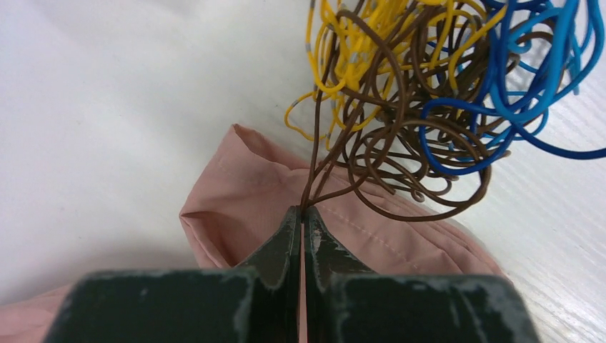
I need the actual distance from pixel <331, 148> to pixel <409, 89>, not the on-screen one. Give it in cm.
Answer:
4.9
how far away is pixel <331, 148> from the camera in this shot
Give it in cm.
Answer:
15.7
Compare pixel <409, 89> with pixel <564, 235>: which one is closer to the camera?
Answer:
pixel <409, 89>
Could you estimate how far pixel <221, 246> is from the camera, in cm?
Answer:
16.5
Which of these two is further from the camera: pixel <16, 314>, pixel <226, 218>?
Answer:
pixel <16, 314>
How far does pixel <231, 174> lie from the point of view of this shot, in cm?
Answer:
15.3
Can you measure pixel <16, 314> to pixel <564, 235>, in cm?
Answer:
31.4
